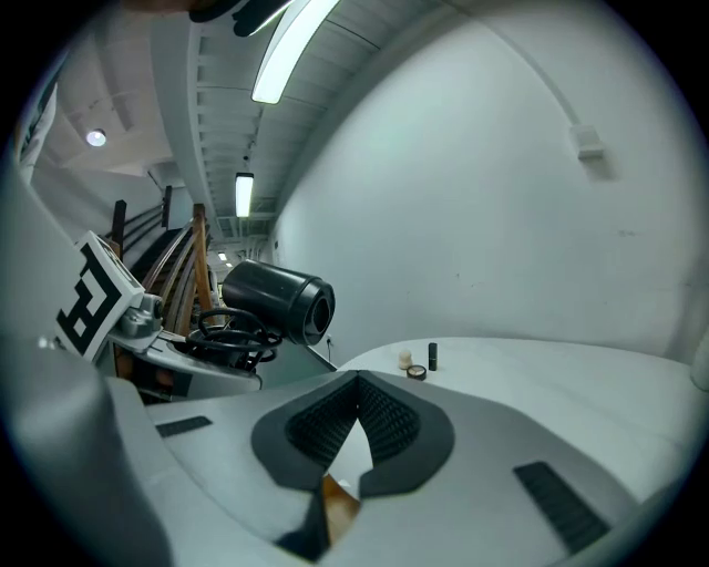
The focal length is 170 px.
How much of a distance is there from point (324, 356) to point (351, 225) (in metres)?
1.419

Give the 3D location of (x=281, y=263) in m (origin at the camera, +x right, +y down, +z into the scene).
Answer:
(-1.262, -0.365, 2.631)

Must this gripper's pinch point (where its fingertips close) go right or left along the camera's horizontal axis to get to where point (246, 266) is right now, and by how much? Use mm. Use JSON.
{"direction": "left", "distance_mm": 115}

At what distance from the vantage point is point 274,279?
150 millimetres

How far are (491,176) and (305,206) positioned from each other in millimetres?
1618

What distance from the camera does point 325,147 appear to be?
1.177m

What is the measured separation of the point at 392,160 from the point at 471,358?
0.892 m

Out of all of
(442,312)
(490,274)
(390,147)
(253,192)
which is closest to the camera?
(490,274)

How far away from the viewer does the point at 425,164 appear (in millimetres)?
575

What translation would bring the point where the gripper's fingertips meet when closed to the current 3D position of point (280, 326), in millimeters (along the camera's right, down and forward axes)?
(-62, -15, 34)

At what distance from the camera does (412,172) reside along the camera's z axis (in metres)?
0.632

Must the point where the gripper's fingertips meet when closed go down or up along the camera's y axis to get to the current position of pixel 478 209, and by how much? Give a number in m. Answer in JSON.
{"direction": "up", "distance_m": 0.307}

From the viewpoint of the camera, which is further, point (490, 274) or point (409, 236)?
point (409, 236)

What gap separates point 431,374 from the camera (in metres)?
0.358

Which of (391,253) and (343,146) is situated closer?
(391,253)

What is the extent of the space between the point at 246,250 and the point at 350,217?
3.741 metres

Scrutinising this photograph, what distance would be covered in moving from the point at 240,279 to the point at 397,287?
0.726 meters

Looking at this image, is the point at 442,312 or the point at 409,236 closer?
the point at 442,312

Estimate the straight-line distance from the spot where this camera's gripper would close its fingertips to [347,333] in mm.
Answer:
1196

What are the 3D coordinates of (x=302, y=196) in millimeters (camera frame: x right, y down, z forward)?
(-585, -955, 1624)

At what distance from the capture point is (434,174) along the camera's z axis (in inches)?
21.88

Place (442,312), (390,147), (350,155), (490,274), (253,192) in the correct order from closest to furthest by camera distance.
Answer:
(490,274) < (442,312) < (390,147) < (350,155) < (253,192)

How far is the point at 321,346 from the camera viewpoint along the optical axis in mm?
1751

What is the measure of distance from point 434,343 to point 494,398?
18.1 cm

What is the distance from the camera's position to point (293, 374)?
166.5 cm

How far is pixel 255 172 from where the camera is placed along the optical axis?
5.789 feet

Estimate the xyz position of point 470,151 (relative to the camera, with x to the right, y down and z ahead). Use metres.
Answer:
(0.403, -0.476, 0.425)
